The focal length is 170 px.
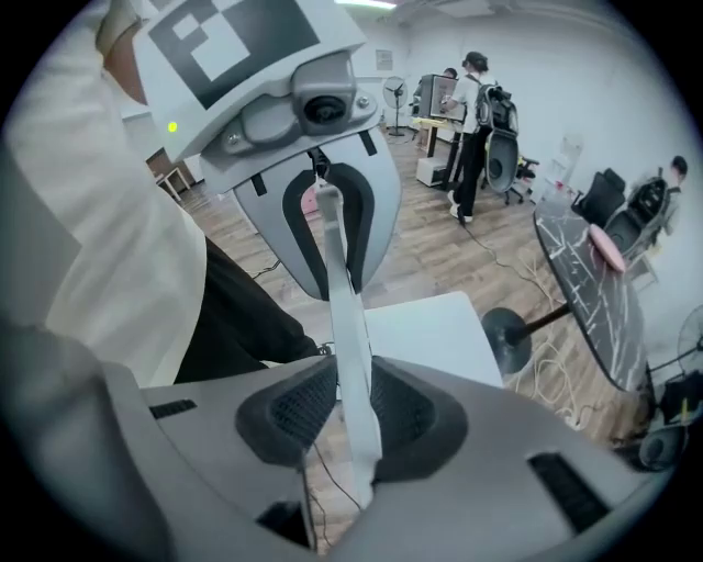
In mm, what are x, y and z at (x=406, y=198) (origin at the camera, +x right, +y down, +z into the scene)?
(569, -859, 1653)

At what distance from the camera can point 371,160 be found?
105 millimetres

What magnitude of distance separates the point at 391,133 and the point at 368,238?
15.928 feet

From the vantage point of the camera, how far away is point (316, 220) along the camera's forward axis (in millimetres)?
1502

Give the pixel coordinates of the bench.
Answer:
[591,288]

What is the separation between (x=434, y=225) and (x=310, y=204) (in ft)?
3.919

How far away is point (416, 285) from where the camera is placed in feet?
3.522

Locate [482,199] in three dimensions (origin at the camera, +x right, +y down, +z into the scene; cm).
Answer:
(155.0, -94.8, 160.6)

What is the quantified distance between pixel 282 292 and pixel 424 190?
1.837 meters

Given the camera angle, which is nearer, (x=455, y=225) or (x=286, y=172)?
(x=286, y=172)

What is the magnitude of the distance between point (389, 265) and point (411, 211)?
28.13 inches

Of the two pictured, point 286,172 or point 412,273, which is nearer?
point 286,172

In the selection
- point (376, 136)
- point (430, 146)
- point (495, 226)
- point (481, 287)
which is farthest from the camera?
point (430, 146)

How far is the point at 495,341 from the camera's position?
0.784 metres

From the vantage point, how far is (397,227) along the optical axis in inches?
55.07

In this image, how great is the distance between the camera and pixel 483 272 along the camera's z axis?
1076 mm

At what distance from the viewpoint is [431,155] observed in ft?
5.571

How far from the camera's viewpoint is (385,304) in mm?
1017
